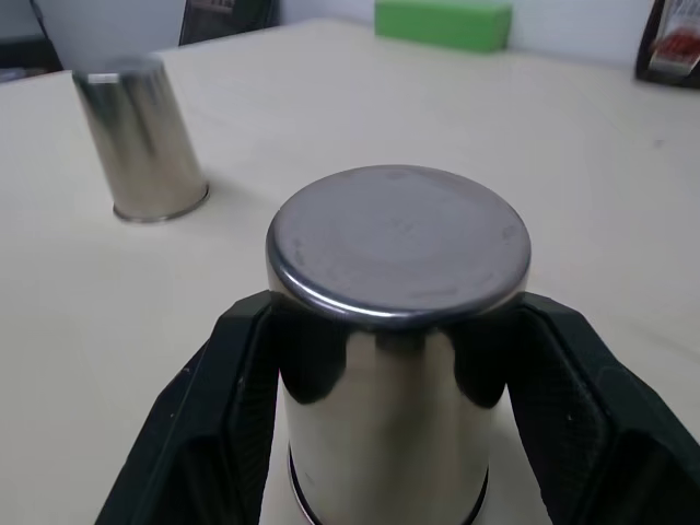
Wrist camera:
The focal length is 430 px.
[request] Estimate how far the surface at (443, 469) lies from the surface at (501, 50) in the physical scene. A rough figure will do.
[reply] Roughly 61 cm.
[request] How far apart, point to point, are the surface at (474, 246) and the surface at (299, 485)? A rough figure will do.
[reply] Roughly 8 cm.
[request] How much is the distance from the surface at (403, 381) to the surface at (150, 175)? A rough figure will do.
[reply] Roughly 22 cm.
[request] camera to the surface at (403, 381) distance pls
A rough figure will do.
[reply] Roughly 7 cm.
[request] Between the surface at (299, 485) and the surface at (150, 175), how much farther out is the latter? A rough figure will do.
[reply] Roughly 13 cm.
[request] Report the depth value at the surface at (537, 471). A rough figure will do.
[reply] Roughly 8 cm.
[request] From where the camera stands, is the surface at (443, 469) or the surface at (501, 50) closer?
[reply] The surface at (443, 469).
